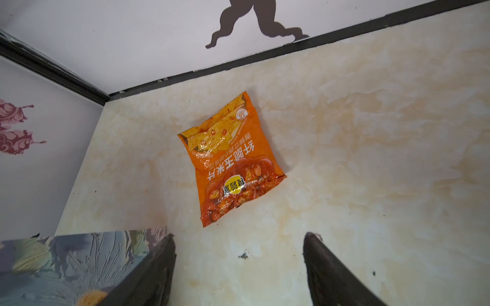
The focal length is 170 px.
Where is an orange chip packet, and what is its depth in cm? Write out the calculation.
Location: (230, 161)
Opposite edges: (204, 121), (248, 201)
Span in pixels = √((248 − 204)² + (201 − 121)²) = 91 px
Physical span ≈ 13.7 cm
Depth = focal length × physical span ÷ span in pixels = 170 × 13.7 ÷ 91 = 25.6 cm
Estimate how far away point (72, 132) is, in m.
0.531
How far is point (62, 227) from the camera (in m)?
0.437
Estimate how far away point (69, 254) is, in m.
0.167
